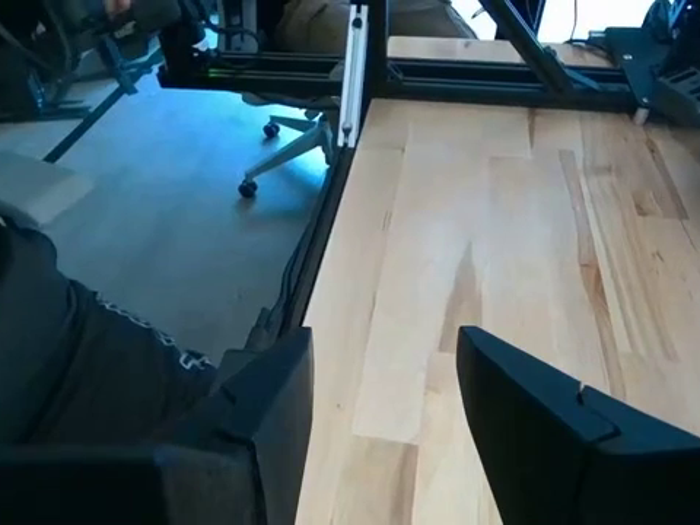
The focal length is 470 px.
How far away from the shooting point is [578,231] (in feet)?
1.365

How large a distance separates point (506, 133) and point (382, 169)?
0.499 ft

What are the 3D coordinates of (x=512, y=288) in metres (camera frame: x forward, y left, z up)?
(0.376, -0.129, -0.020)

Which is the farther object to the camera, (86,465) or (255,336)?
(255,336)

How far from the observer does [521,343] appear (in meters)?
0.341

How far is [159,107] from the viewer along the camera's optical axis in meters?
2.276

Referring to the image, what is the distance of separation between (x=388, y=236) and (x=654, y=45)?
0.466 m

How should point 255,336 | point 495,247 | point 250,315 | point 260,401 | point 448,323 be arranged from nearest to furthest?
point 260,401
point 255,336
point 448,323
point 495,247
point 250,315

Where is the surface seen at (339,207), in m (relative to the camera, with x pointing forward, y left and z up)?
(0.451, 0.010, 0.052)

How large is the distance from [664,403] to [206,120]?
218.4cm

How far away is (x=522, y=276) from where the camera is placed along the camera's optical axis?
384 millimetres

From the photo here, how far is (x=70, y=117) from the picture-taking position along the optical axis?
2244mm

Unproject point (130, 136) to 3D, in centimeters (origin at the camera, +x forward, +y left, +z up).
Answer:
(210.7, 98.3, 56.6)

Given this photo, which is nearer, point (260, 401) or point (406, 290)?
point (260, 401)

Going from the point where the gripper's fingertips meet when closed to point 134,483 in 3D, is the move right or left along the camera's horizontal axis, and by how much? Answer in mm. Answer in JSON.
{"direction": "left", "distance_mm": 27}

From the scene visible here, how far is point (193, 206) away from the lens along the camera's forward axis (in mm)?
1748

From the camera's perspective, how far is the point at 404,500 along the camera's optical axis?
0.895 ft

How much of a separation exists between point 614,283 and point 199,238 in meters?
1.455

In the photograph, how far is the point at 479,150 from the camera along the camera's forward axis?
50.4 centimetres

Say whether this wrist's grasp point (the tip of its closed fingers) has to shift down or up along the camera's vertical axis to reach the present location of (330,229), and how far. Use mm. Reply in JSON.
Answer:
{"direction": "up", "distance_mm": 48}

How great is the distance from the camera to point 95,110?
2.293 metres

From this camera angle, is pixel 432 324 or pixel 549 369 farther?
pixel 432 324

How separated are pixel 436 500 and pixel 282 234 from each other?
1401 mm

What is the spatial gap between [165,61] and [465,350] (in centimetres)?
63.0

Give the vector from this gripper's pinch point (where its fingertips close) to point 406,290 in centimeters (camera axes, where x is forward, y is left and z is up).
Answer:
(26.9, -3.4, -0.4)

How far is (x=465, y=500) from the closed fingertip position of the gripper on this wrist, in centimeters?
20.9

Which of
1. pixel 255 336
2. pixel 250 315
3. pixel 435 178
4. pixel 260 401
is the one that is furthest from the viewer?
pixel 250 315
